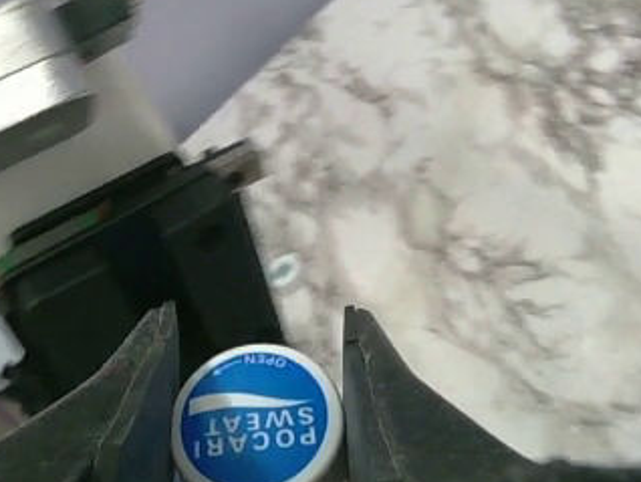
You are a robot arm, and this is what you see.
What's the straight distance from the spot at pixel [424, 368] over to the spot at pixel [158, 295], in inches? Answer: 13.5 inches
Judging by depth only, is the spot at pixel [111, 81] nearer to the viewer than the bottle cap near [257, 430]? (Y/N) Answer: N
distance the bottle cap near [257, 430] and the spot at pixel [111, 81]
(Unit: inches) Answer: 4.2 inches
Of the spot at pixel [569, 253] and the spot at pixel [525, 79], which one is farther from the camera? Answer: The spot at pixel [525, 79]
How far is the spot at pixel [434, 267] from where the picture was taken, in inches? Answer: 21.9 inches
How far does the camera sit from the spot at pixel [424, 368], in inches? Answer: 20.6 inches
